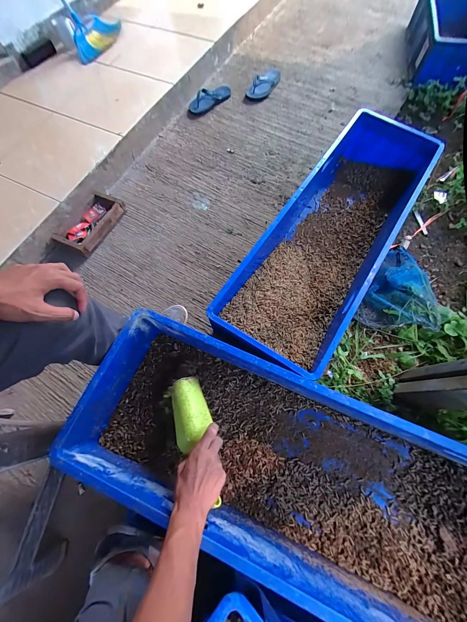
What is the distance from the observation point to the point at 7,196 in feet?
3.274

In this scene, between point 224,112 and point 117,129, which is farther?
point 224,112

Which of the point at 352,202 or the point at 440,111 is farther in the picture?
the point at 440,111

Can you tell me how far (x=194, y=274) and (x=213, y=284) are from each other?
9.0cm

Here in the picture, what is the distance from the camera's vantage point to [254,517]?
21.64 inches

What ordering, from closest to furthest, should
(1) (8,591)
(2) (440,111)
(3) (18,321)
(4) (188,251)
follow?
(3) (18,321) → (1) (8,591) → (4) (188,251) → (2) (440,111)

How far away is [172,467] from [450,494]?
63.2 cm

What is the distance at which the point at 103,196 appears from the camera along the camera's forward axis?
3.392 ft

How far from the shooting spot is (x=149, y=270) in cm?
94.7

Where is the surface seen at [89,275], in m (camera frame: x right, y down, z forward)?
(-0.559, -0.138, 0.948)

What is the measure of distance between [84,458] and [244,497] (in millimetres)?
360

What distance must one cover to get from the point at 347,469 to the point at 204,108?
1.711m

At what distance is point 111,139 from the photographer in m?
1.102

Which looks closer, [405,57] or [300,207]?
[300,207]

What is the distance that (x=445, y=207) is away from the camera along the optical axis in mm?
1032

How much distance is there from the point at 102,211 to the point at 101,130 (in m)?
0.404

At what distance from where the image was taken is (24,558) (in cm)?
51.0

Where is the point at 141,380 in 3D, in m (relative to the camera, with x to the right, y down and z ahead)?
(-0.231, 0.175, 0.615)

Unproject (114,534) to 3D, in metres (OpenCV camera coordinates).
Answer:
(-0.240, 0.451, 0.493)

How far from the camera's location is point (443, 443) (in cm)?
43.8

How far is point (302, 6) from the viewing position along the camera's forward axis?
1.674 m

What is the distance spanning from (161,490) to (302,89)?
1895mm

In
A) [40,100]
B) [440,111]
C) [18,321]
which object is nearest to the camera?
[18,321]
